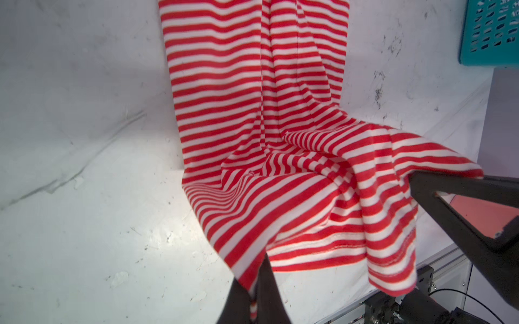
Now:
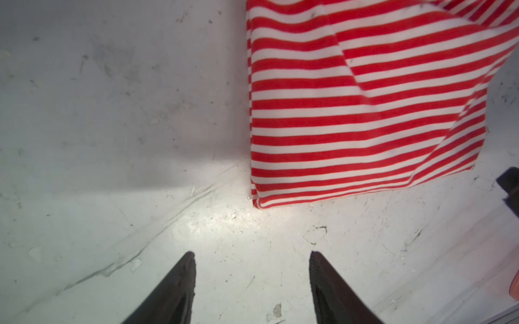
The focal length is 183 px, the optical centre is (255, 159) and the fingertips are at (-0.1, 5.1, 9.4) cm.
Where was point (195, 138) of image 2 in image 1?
[123, 67]
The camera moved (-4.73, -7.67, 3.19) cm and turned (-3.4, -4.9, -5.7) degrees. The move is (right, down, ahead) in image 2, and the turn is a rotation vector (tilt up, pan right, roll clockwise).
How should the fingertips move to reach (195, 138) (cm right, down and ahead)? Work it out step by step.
In image 1: (123, 67)
Lens distortion: small
Corrected for the turn = (123, 67) rotated by (3.4, 4.9, 5.7) degrees = (151, 47)
Parallax in y = 47 - 138 = -91 px
Pixels from centre = 47 - 159 = -112 px
Depth = (focal length * move down - pixels from centre * move ahead) / parallax = (183 * (-7.67) - (-112) * 3.19) / (-91) = (-1403.61 - (-357.28)) / (-91) = -1046.33 / (-91) = 11.5 cm
Right of the camera = (x - centre x) * depth / focal length = (195 - 255) * 11.5 / 183 = -3.8 cm
Down from the camera = (y - centre y) * depth / focal length = (138 - 159) * 11.5 / 183 = -1.3 cm
From the fingertips = (right, down, depth) - fingertips = (-3.8, -1.3, 11.5) - (-0.1, 5.1, 9.4) = (-3.7, -6.4, 2.1) cm
If I closed now, would that point be between the fingertips? no
